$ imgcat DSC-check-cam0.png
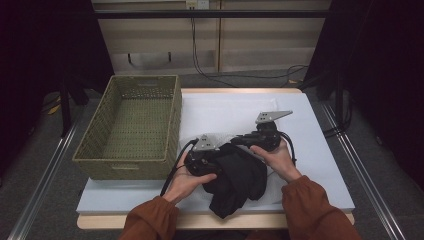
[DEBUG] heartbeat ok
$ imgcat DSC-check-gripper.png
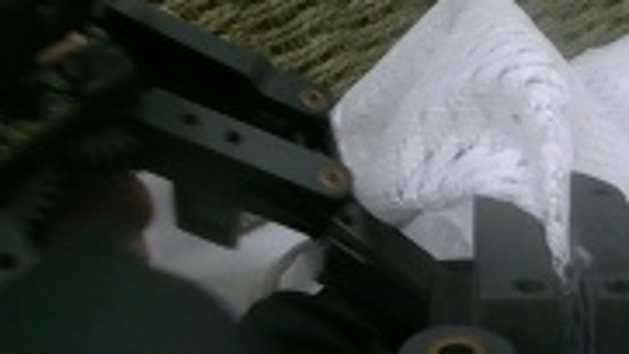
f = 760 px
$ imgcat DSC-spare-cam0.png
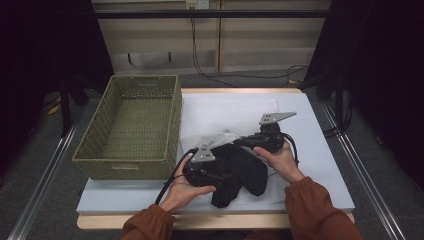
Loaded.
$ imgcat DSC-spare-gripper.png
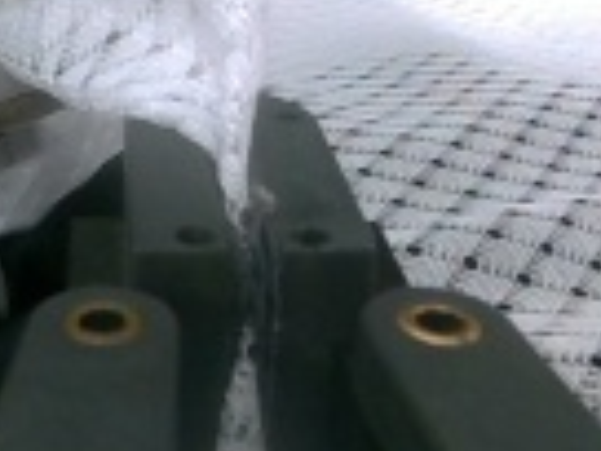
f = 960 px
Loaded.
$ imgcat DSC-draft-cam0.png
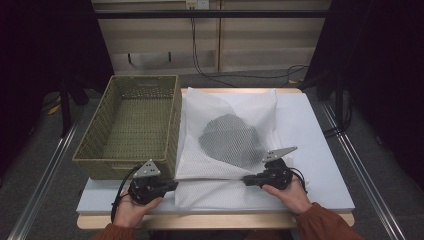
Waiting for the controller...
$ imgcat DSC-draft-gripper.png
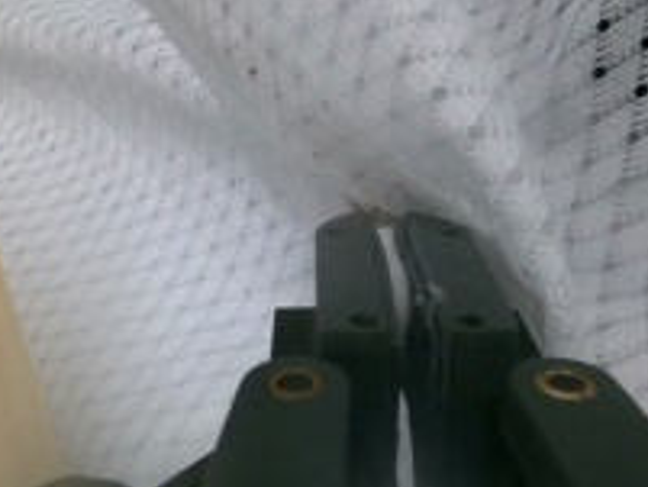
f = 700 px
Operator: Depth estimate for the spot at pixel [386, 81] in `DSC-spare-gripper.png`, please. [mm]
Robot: About 275 mm.
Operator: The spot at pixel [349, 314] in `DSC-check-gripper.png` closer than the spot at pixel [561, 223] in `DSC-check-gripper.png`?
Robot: nope
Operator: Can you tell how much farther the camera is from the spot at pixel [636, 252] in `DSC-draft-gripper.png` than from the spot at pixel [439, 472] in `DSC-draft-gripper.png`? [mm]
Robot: Roughly 51 mm farther from the camera.
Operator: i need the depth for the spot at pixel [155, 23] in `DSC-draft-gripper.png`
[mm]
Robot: That's 187 mm.
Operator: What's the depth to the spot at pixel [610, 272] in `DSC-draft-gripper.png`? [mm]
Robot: Approximately 128 mm.
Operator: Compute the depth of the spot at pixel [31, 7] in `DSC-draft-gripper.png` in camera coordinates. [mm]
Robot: Roughly 218 mm from the viewpoint.
